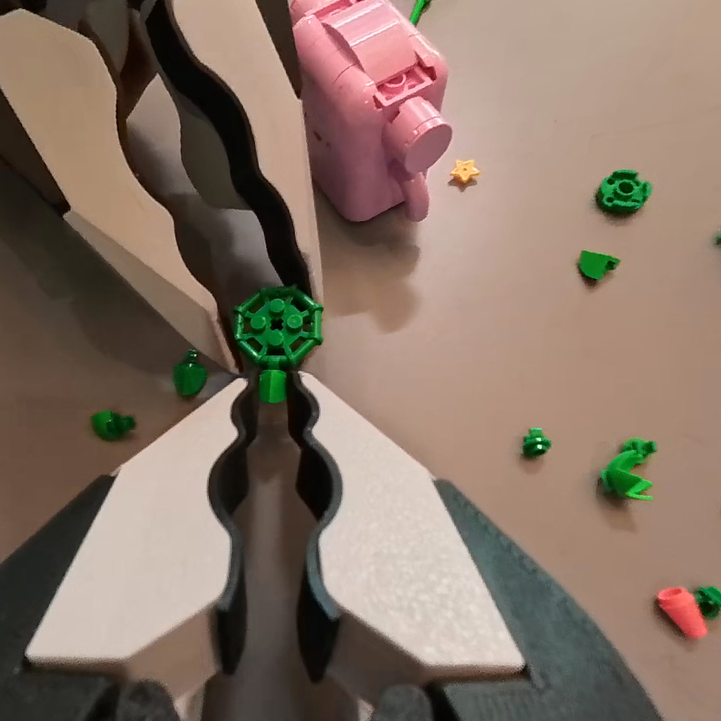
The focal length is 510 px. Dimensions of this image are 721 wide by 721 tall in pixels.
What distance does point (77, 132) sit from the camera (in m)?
0.120

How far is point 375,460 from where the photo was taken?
0.099 meters

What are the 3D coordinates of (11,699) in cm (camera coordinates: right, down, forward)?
(-4.1, 4.0, 4.9)

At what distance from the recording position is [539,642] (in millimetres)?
67

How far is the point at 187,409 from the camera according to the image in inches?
6.47

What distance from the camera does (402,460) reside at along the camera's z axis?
0.327 ft

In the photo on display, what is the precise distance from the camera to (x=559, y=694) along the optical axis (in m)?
0.061

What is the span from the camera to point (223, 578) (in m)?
0.068

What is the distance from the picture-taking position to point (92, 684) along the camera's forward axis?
0.052 metres

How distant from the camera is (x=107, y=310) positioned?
179 mm

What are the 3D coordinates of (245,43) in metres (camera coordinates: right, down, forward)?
(-0.032, -0.082, 0.144)
